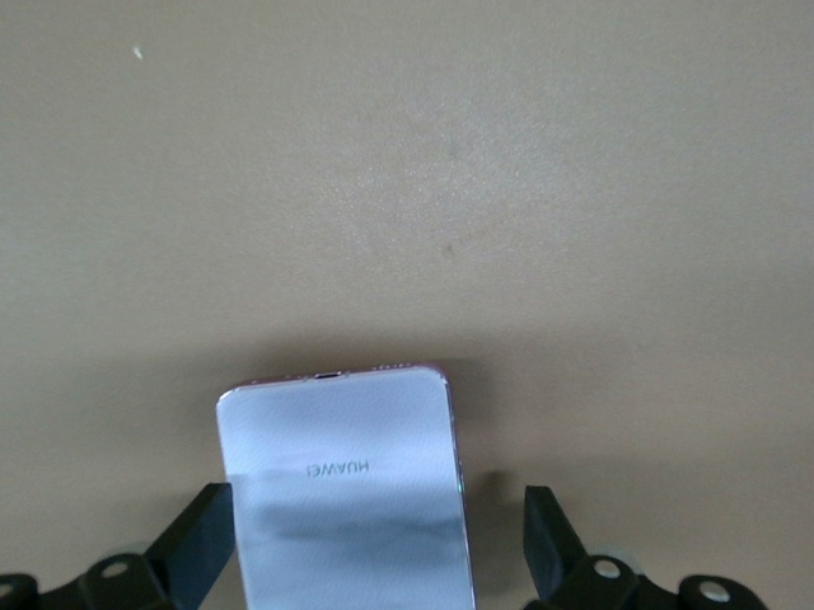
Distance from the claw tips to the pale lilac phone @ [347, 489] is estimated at 0.6 in.
